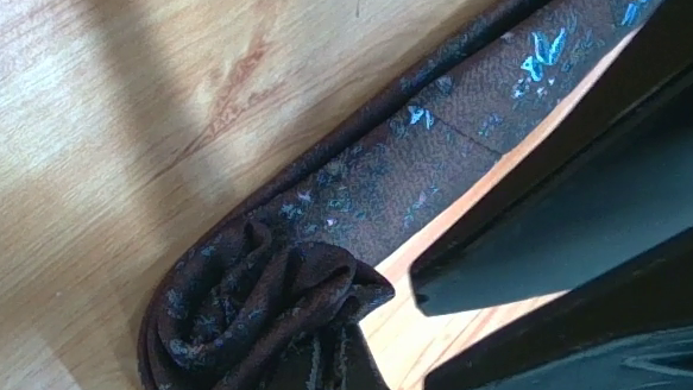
Does the gap between the lens and the coil at <246, 307> exceed 8 centimetres? Reply YES or NO. YES
Does the gap between the lens and the point at <655, 375> exceed 20 centimetres? Reply YES or NO. NO
Does the gap between the lens and the point at <619, 190> exceed 18 centimetres? Reply YES or NO. NO
Does the gap between the lens and the point at <118, 33> exceed 6 centimetres? Reply YES or NO. YES
Does the gap between the lens and the point at <545, 246> exceed 30 centimetres? Reply YES or NO. NO
